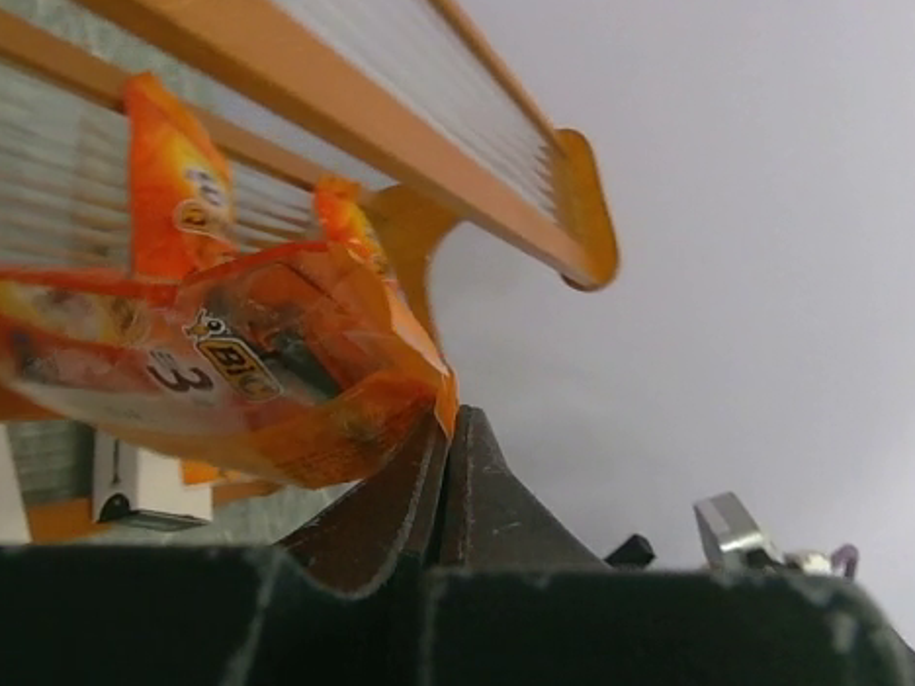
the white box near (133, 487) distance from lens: 16 inches
